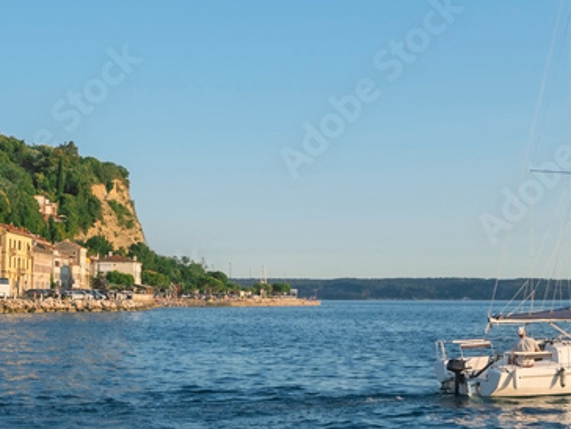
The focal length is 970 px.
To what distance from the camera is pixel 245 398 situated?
112ft

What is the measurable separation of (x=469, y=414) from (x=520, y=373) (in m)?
3.02

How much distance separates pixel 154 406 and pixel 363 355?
2800 cm

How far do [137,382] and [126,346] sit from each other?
2242 cm

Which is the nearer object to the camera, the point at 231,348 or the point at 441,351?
the point at 441,351

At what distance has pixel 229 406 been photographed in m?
31.8

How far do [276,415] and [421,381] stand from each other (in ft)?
42.6

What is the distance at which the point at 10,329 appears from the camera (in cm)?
7346

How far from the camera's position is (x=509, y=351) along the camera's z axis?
35.1 meters

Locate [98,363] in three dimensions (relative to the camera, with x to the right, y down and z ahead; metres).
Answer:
(-8.88, 6.99, 45.86)

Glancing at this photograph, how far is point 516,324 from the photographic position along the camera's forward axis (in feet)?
121

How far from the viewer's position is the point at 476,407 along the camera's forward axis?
32656mm

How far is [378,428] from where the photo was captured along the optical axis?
91.9 ft

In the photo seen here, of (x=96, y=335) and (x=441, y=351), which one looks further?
(x=96, y=335)

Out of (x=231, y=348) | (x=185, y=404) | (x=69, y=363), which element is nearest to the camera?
(x=185, y=404)

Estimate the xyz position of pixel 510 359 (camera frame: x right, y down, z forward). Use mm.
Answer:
(7395, 4745, 33803)

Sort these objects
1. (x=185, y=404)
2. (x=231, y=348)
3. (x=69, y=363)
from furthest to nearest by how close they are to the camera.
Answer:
(x=231, y=348), (x=69, y=363), (x=185, y=404)

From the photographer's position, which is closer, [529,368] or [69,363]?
[529,368]

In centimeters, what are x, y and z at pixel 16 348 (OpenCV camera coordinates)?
(-1486, 734, 5320)

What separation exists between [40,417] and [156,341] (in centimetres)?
3980

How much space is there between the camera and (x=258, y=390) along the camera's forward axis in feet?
120

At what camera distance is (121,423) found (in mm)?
27141

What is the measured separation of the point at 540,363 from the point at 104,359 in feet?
76.1
